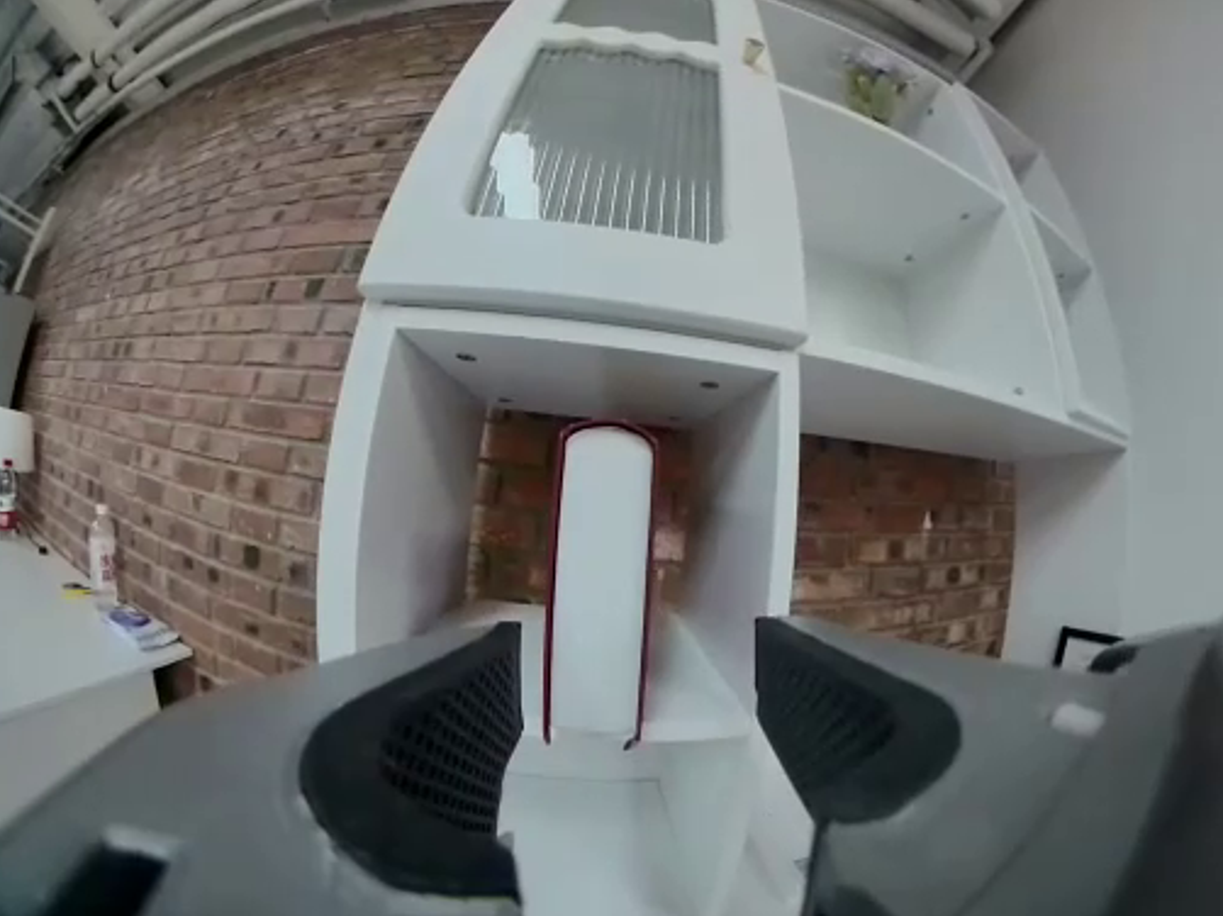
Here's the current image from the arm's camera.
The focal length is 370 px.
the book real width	5 cm
